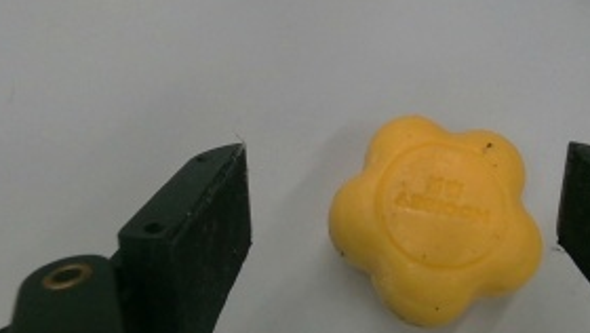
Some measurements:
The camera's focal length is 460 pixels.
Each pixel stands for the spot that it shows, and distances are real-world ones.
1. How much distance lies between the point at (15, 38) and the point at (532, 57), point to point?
8.7 inches
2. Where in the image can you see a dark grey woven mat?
not in the image
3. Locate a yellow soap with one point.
(439, 232)
